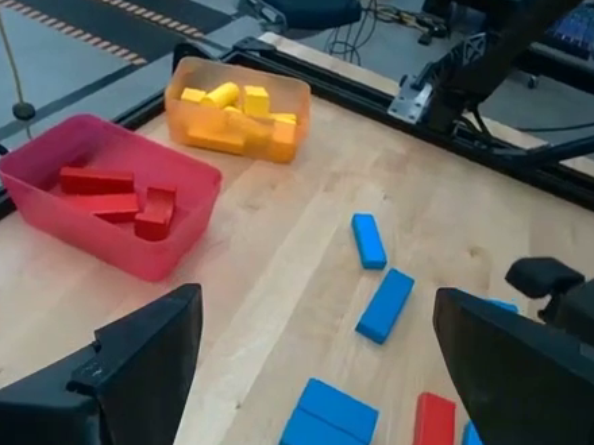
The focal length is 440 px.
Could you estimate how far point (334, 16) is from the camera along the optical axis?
6.607 feet

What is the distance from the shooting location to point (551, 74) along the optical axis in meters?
1.069

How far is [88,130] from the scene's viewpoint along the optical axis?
474 millimetres

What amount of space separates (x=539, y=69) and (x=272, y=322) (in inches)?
39.37

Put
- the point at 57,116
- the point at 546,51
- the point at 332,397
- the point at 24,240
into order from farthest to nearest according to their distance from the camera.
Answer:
the point at 57,116 → the point at 546,51 → the point at 24,240 → the point at 332,397

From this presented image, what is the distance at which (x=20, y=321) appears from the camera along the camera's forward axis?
35.6 centimetres

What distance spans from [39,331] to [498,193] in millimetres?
622

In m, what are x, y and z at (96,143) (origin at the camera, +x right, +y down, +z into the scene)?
(-0.225, -0.088, 0.482)

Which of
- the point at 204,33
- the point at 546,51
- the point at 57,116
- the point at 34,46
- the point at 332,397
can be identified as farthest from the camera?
the point at 204,33

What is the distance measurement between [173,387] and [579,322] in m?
0.300

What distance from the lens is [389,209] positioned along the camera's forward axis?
22.85 inches

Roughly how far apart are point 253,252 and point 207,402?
0.171 meters

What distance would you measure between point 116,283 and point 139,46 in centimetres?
232.2

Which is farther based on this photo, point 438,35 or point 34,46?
point 438,35

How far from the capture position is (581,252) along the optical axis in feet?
2.008

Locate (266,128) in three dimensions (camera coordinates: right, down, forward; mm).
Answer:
(-40, -122, 572)

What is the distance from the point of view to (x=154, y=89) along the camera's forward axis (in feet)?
6.877

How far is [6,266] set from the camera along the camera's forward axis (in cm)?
38.9

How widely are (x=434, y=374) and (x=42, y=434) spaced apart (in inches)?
16.53

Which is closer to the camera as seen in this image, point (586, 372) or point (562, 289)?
point (586, 372)

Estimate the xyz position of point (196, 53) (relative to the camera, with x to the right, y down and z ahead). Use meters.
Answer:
(-0.165, -0.276, 0.714)

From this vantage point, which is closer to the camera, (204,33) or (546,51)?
(546,51)

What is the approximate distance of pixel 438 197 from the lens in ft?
2.054
